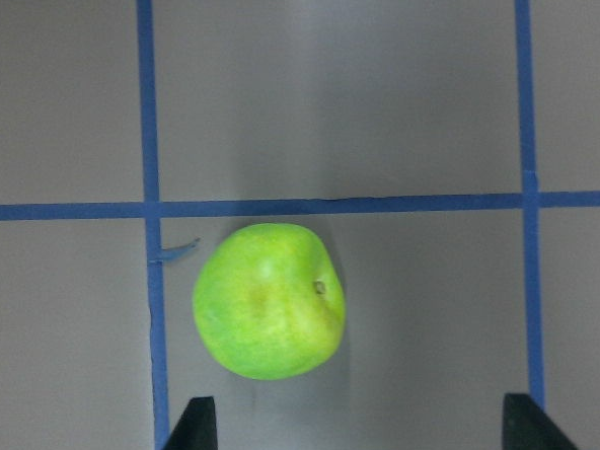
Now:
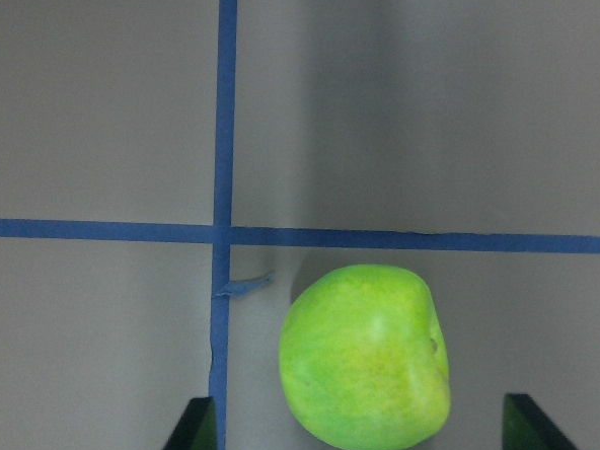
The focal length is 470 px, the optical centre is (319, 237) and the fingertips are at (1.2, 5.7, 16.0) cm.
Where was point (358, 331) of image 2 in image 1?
[245, 271]
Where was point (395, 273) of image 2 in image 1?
[284, 226]
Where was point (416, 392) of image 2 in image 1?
[295, 319]
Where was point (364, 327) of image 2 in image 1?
[251, 268]
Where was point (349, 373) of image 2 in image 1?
[240, 306]
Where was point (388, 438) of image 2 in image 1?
[278, 361]
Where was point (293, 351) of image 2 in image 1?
[200, 295]
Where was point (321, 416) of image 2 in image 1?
[223, 346]
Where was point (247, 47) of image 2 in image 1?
[164, 46]
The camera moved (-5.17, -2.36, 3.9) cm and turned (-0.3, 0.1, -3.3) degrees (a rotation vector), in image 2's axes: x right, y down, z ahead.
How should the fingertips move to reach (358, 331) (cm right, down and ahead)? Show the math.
Same point in image 1: (245, 271)
Lens distortion: small
Without the rotation = (245, 271) rotated by (0.3, -0.1, 3.3) degrees = (242, 264)
Parallax in x = 242 - 358 = -116 px
Pixels from centre = 242 - 319 = -77 px
Depth = (focal length · move right - pixels from centre · move ahead) / parallax = (470 · (-5.17) - (-77) · 3.9) / (-116) = (-2429.9 - (-300.3)) / (-116) = -2129.6 / (-116) = 18.4 cm
Right of the camera = (x - centre x) · depth / focal length = (358 - 319) · 18.4 / 470 = 1.5 cm
Down from the camera = (y - centre y) · depth / focal length = (331 - 237) · 18.4 / 470 = 3.7 cm
From the fingertips = (right, down, depth) - fingertips = (1.5, 3.7, 18.4) - (1.2, 5.7, 16.0) = (0.3, -2.0, 2.4) cm
Between the fingers? no
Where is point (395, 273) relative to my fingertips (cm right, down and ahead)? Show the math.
Same point in image 1: (284, 226)
Lens distortion: small
Without the rotation = (284, 226) rotated by (0.3, -0.1, 3.3) degrees = (284, 222)
Parallax in x = 284 - 395 = -111 px
Pixels from centre = 284 - 319 = -35 px
Depth = (focal length · move right - pixels from centre · move ahead) / parallax = (470 · (-5.17) - (-35) · 3.9) / (-111) = (-2429.9 - (-136.5)) / (-111) = -2293.4 / (-111) = 20.7 cm
Right of the camera = (x - centre x) · depth / focal length = (395 - 319) · 20.7 / 470 = 3.3 cm
Down from the camera = (y - centre y) · depth / focal length = (273 - 237) · 20.7 / 470 = 1.6 cm
From the fingertips = (right, down, depth) - fingertips = (3.3, 1.6, 20.7) - (1.2, 5.7, 16.0) = (2.1, -4.1, 4.7) cm
Between the fingers? no
